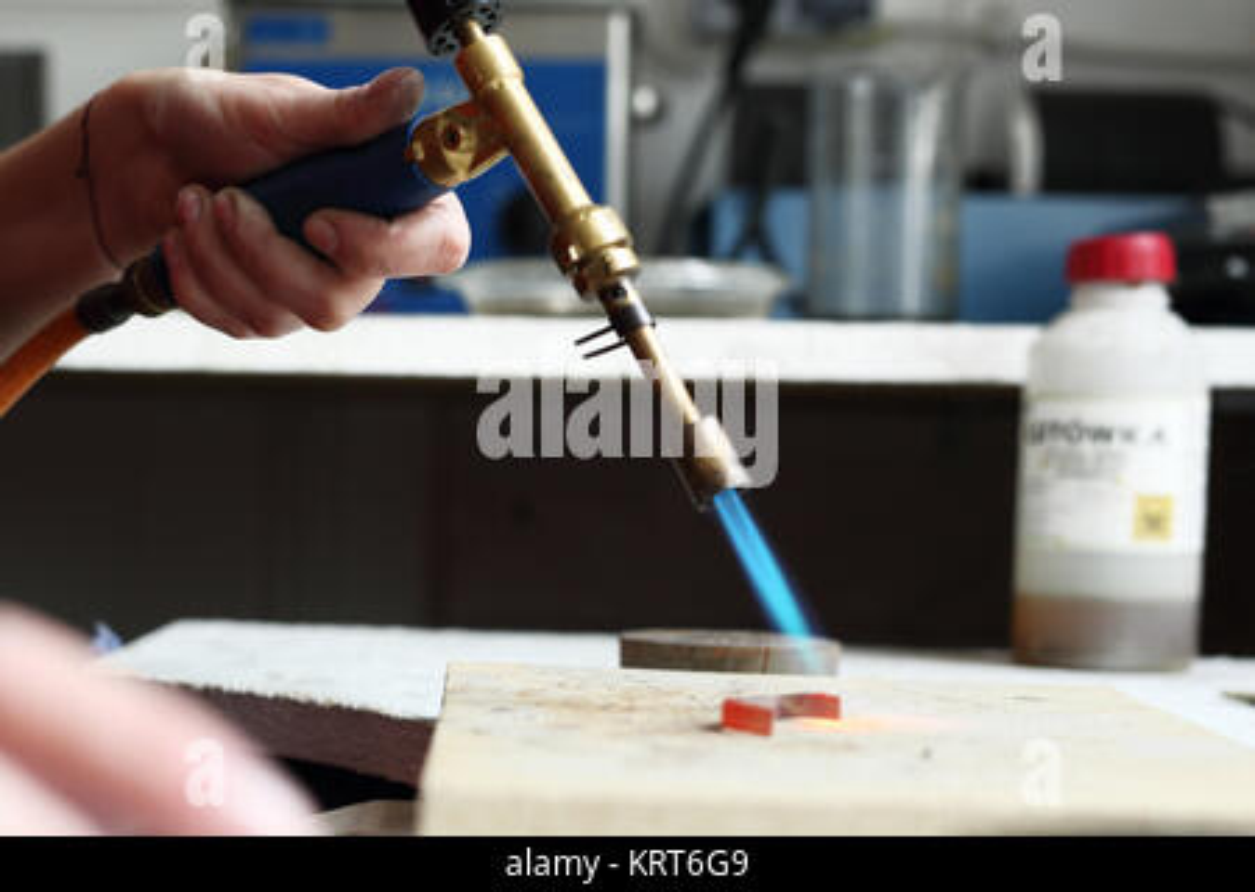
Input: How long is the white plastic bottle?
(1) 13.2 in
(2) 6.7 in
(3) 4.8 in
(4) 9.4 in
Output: 2
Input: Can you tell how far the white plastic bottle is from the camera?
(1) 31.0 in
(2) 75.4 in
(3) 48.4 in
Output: 1
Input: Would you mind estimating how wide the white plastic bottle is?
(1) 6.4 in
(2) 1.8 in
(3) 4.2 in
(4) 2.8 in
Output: 4
